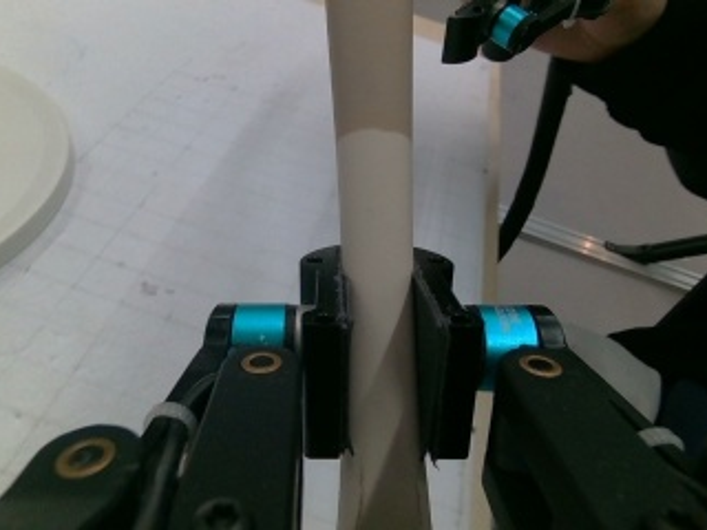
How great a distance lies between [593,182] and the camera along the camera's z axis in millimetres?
1332

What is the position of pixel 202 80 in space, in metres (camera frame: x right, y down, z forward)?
(-0.111, -0.135, 0.345)

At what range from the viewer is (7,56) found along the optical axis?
31.1cm

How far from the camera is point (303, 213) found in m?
0.280

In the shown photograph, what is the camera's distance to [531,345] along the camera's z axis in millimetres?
75

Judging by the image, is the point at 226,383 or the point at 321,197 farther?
the point at 321,197

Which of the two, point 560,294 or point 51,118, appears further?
point 560,294

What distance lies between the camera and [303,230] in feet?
0.890

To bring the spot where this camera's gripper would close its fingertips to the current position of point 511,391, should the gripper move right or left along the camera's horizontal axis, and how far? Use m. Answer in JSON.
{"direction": "right", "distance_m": 0.019}

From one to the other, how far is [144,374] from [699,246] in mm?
1443

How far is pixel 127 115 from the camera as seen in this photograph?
0.300 meters

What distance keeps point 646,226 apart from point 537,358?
1508mm

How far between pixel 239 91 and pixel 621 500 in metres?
0.351

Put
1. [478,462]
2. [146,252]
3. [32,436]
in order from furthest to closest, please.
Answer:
1. [146,252]
2. [478,462]
3. [32,436]

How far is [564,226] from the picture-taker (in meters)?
1.384

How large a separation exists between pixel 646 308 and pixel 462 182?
114.9 cm

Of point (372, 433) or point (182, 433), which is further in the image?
point (372, 433)

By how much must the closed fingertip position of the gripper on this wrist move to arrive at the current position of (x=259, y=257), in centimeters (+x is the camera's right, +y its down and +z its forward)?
(-5.3, -1.1, 13.8)

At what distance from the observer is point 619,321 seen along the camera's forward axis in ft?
3.962

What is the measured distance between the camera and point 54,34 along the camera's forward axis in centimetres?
34.0

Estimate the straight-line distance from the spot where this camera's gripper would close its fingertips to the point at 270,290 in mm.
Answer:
133

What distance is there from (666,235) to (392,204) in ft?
5.019

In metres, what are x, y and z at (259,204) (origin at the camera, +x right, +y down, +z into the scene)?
(-0.055, -0.035, 0.277)

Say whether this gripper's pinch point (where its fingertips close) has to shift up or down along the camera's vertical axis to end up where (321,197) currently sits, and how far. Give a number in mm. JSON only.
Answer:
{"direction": "up", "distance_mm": 49}

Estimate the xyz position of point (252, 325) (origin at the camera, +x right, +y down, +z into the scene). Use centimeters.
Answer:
(-1.6, 1.0, 7.6)

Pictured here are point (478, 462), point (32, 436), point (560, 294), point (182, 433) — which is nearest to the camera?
point (182, 433)
